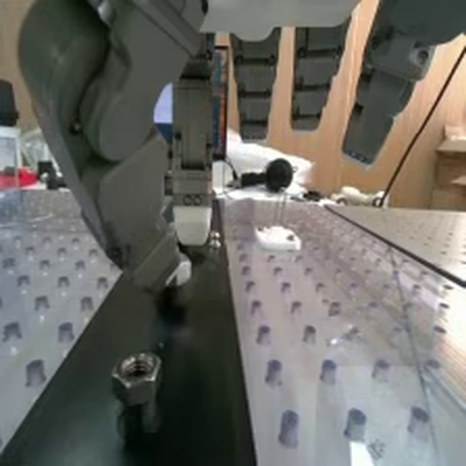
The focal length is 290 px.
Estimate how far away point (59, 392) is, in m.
0.094
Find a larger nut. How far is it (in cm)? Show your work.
Location: (134, 381)
Edge pixels: (113, 379), (159, 379)
Span in the image = 159 − 113 = 46 px
Physical span ≈ 1.3 cm
Distance = focal length × physical span ÷ span in the image = 290 × 1.3 ÷ 46 = 8.2 cm
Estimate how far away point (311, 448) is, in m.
0.091
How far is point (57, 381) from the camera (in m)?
0.098
